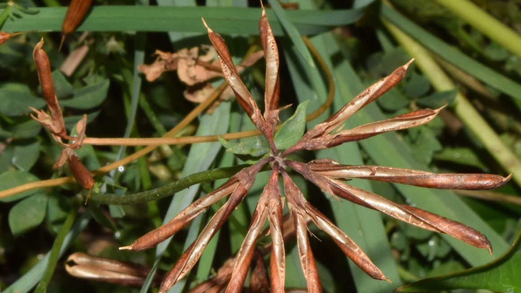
The segment joining the brown seed pod at x=49, y=92 and the dried seed pod at x=409, y=176 has a length of 5.0 cm.
In real life, the dried seed pod at x=409, y=176 is about 2.5 cm long.
